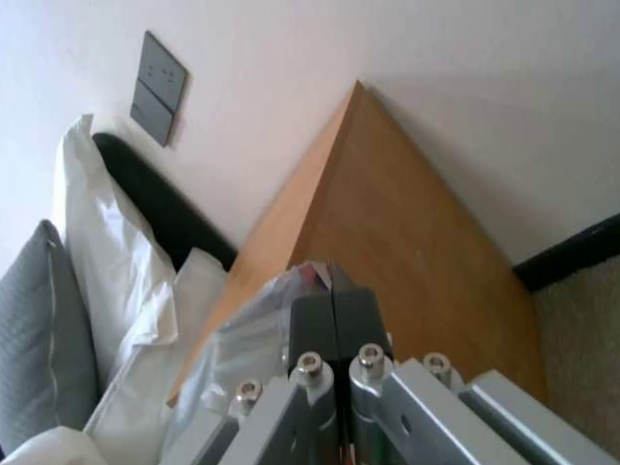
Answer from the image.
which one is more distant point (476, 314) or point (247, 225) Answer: point (247, 225)
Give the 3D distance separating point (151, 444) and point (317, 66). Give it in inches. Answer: 21.8
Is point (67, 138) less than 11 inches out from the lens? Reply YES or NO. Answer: NO
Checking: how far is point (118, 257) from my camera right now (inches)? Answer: 27.2
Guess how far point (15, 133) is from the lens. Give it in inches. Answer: 33.9
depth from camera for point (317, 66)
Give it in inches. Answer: 19.7
